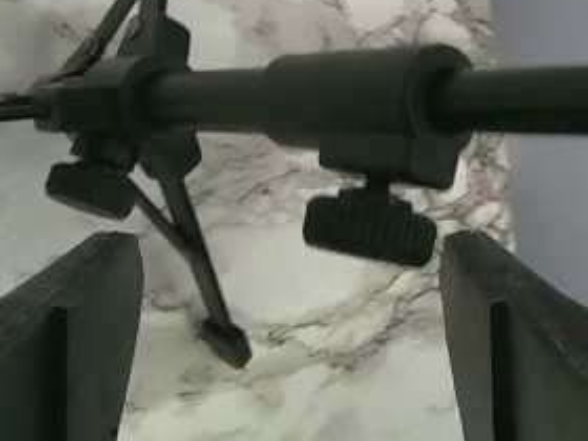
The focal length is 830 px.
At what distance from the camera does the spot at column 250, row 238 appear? 30.9 cm.
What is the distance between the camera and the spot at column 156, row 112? 18.5 cm.
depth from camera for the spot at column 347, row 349 34.9 cm.
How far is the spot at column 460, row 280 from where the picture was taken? 12.9 cm.
